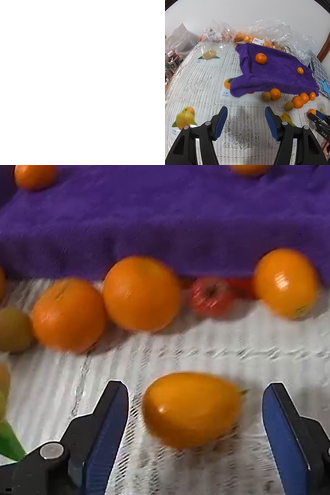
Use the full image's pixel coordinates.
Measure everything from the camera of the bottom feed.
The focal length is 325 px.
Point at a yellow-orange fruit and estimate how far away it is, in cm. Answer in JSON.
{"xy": [191, 410], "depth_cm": 11.7}
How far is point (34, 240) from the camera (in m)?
0.184
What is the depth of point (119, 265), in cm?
16.0
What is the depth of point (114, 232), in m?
0.173
